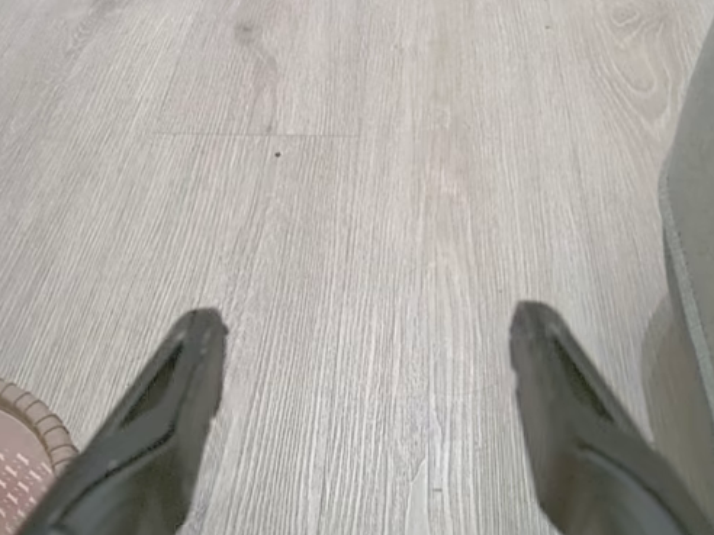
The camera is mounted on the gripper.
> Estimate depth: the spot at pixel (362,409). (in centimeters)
47.2 centimeters
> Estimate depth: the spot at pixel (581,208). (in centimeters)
56.9 centimeters
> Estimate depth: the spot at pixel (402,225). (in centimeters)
56.6 centimeters
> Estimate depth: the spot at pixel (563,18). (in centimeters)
73.6 centimeters
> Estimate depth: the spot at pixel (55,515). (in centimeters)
8.0 centimeters
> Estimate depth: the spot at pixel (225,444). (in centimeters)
46.4 centimeters
